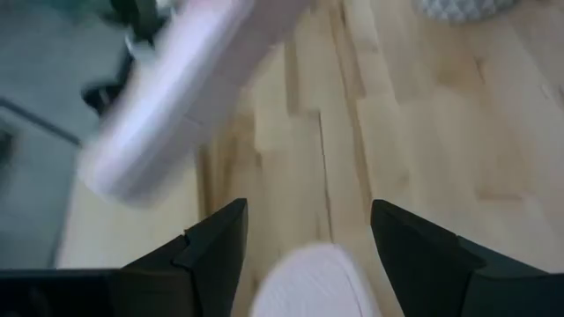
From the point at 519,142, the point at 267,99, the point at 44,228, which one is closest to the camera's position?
the point at 519,142

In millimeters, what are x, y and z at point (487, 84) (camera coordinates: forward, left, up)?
(305, -219, 84)

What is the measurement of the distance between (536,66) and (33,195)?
2.581m

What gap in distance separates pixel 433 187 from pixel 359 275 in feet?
0.434

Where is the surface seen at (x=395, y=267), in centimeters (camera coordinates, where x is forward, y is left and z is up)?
(8.8, -3.4, -3.3)

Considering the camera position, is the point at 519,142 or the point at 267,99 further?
the point at 267,99

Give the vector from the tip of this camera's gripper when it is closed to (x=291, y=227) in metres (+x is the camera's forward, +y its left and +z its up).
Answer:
(0.202, 0.003, -0.053)

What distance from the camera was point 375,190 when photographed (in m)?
0.298

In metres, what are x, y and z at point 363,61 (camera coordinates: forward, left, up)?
(0.376, -0.105, 0.133)

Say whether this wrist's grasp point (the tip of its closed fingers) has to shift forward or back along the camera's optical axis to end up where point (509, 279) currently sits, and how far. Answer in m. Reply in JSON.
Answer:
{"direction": "back", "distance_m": 0.060}

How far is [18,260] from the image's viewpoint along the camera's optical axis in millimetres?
1700

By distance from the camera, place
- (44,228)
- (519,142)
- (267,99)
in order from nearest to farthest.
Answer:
(519,142) → (267,99) → (44,228)

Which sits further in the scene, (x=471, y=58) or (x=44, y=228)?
(x=44, y=228)

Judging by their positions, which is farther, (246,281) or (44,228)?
(44,228)

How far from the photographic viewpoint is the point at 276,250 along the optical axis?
306 millimetres

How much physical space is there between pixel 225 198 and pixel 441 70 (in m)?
0.300

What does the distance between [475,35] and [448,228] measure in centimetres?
23.6

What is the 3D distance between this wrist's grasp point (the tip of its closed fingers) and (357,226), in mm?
196

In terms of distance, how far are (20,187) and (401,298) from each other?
272.8 centimetres

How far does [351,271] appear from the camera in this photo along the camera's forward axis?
20.5cm

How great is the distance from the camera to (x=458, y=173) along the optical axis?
0.277m

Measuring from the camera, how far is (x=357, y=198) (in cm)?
30.1

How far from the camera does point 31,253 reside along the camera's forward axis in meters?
1.687

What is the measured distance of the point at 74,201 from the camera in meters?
0.382

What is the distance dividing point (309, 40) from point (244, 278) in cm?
34.1

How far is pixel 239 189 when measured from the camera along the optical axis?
13.93 inches

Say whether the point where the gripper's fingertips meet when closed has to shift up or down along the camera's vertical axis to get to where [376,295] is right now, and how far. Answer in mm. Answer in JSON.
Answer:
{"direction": "down", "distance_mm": 102}
